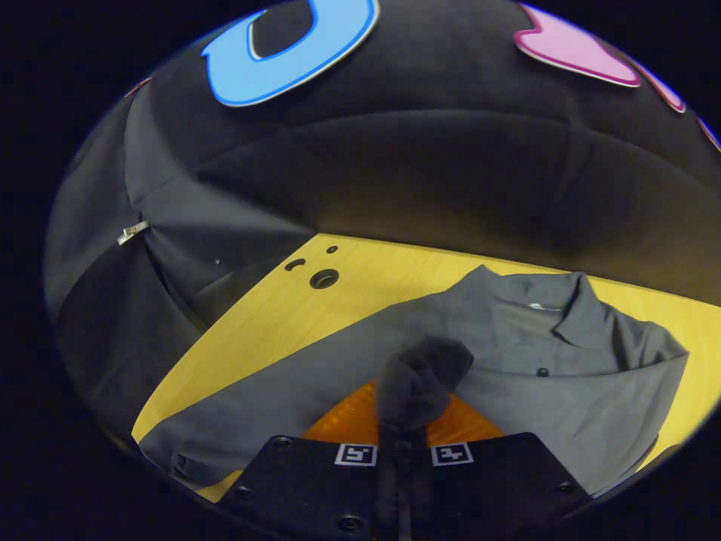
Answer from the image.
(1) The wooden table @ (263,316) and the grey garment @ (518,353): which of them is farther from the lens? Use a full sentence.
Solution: For the wooden table @ (263,316) versus the grey garment @ (518,353), the deeper object is the wooden table.
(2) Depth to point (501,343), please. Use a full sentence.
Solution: The distance from the camera to point (501,343) is 22.5 cm.
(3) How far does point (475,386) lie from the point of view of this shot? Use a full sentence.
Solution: Point (475,386) is at a depth of 18.8 cm.
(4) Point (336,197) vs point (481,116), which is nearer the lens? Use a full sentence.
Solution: The nearer to the camera, of point (336,197) and point (481,116), is point (481,116).
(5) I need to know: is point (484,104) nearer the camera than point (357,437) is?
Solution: No.
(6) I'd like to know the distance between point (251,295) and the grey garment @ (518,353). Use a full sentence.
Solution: Measured in 3D, the distance from point (251,295) to the grey garment @ (518,353) is 44.5 cm.
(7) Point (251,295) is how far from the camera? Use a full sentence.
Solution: Point (251,295) lies at roughly 42.8 cm from the camera.
